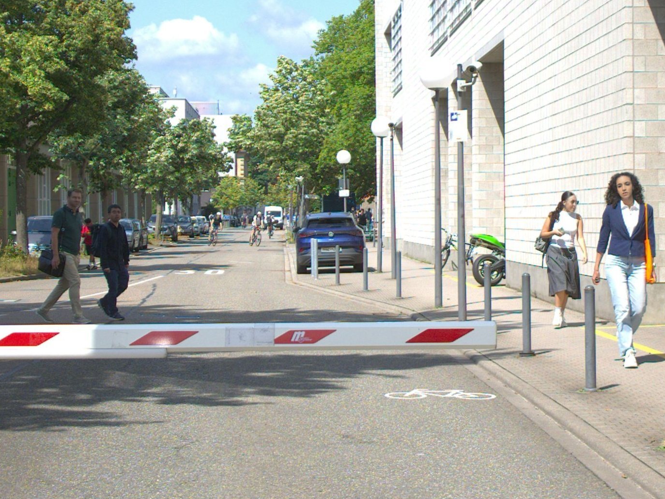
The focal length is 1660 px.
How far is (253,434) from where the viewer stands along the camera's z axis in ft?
36.3

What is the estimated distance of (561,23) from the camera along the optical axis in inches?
1049

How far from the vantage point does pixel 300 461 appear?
389 inches

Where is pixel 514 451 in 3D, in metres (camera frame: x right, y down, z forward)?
(1.14, 1.27, 10.47)

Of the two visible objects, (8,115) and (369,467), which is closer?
(369,467)

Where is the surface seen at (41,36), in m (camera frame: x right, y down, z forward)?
(-7.41, -5.40, 42.18)

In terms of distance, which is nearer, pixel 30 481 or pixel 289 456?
pixel 30 481

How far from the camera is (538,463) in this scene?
998cm

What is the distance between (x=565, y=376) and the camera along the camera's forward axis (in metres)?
14.8

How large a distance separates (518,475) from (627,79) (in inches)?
499

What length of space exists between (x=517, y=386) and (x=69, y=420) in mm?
4477

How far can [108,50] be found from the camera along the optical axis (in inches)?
1740

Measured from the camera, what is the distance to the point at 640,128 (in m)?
20.6

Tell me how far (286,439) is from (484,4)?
29.0 m

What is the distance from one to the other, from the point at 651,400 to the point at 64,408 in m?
4.47

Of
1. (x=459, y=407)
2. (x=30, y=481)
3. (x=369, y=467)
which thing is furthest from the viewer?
(x=459, y=407)

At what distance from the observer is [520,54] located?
103 feet

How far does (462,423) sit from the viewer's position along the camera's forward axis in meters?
11.9

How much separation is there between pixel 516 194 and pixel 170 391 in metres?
23.8

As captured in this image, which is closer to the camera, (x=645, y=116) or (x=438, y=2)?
(x=645, y=116)

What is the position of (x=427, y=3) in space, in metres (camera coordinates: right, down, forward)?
(3.11, -8.01, 54.34)

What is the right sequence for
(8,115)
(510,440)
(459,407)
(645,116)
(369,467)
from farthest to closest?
(8,115), (645,116), (459,407), (510,440), (369,467)

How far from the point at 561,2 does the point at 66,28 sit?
21.2 metres
